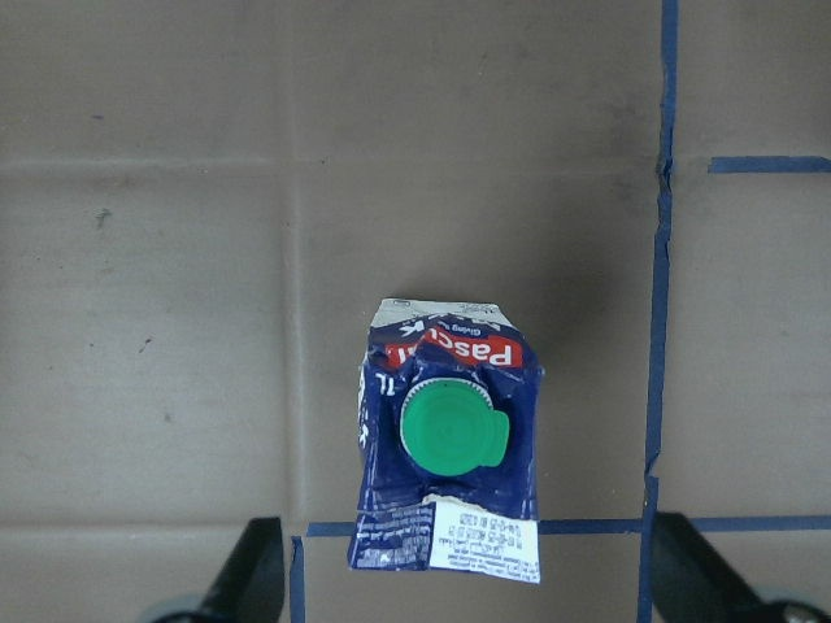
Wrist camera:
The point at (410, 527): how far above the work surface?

7.3 in

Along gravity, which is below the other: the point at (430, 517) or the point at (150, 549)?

the point at (150, 549)

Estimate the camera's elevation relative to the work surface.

15.0 in

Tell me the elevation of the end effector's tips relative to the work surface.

9.0 in

